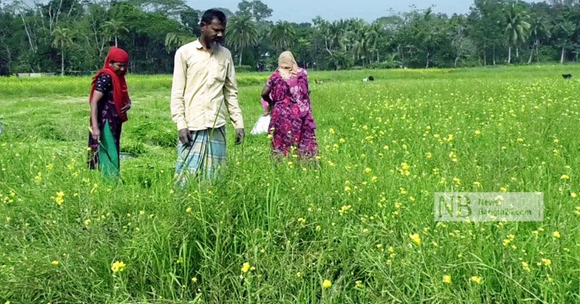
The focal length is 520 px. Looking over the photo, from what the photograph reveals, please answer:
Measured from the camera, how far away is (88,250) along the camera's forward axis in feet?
8.86

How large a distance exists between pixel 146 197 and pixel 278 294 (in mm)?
1281

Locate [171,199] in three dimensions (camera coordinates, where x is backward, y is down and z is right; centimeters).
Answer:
(-303, 28, -69)

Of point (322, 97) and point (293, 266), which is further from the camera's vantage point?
point (322, 97)

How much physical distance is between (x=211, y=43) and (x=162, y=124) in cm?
651

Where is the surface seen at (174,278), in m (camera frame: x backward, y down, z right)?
(-2.56, 0.62, -0.57)

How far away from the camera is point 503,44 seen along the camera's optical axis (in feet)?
205

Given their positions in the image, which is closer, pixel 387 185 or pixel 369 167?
pixel 387 185

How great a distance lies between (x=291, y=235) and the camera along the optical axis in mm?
2818

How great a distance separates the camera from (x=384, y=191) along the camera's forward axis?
3418 millimetres

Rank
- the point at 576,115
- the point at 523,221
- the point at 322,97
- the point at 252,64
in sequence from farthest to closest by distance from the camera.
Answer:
1. the point at 252,64
2. the point at 322,97
3. the point at 576,115
4. the point at 523,221

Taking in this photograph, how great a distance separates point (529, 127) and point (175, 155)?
4.40 meters

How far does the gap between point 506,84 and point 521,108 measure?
8.80m

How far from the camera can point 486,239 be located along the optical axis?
2.68 metres

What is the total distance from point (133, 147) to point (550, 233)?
5546 mm

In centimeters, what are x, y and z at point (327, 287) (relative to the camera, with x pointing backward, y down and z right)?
(-239, 61, 17)

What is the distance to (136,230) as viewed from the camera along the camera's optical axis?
2783mm

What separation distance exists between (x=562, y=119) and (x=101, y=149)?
5.74 meters

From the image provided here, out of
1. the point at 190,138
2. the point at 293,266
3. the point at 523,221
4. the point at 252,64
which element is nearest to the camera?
the point at 293,266

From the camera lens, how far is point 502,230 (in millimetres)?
2673

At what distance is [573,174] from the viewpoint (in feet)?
13.9

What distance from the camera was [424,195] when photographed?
3403mm
